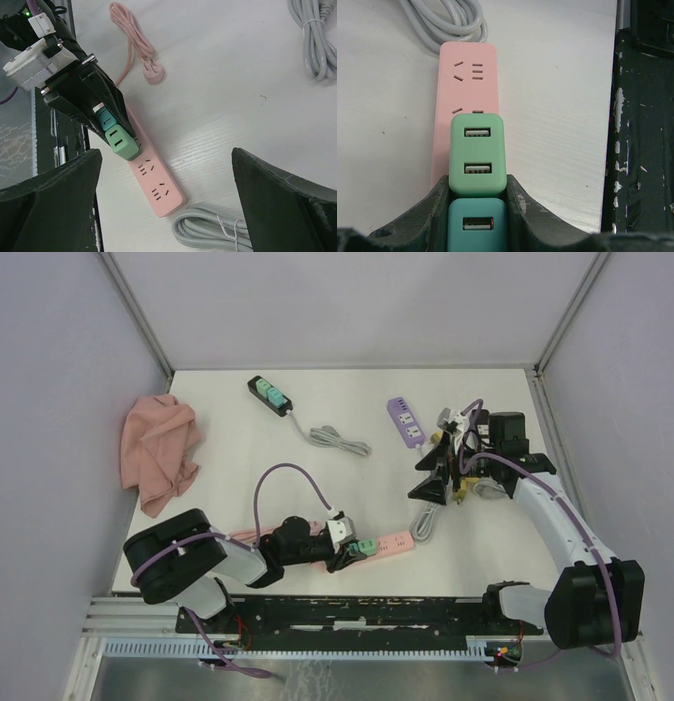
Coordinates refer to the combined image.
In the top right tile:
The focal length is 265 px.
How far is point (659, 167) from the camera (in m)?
0.209
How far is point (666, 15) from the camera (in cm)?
26.9
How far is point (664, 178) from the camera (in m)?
0.205
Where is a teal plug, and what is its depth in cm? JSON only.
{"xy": [476, 244], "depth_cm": 10.4}
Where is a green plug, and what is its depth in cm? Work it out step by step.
Location: (477, 152)
Opposite edges: (450, 154), (504, 154)
Size in pixels = 504 - 450 = 54 px
Actual size: about 2.5 cm
Depth = focal length * actual size / size in pixels = 265 * 2.5 / 54 = 12.3 cm
